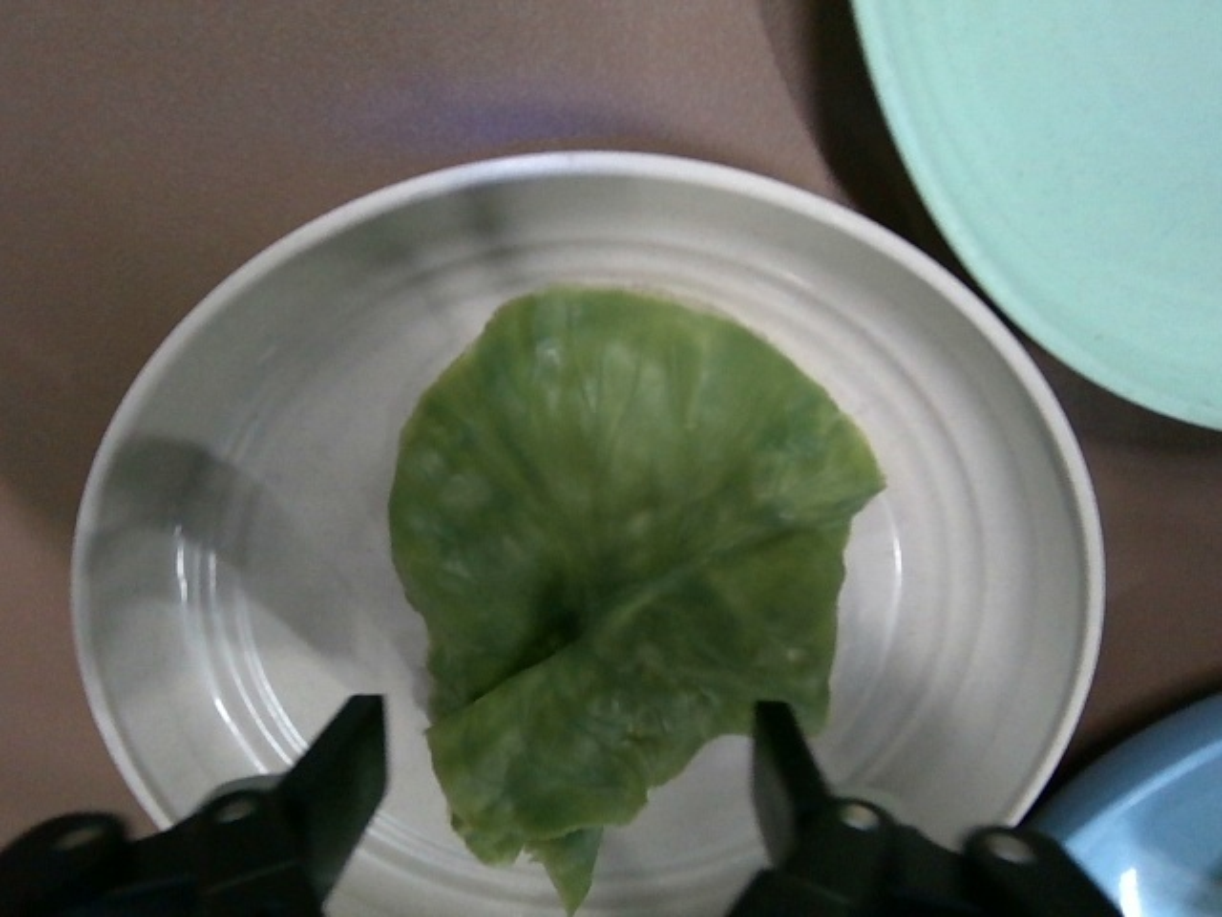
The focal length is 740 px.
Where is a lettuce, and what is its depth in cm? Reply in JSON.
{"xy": [631, 491], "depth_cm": 12.9}
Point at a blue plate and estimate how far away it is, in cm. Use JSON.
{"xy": [1165, 849], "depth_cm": 19.2}
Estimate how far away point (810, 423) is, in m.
0.131
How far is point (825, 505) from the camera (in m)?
0.134
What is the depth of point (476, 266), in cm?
12.3
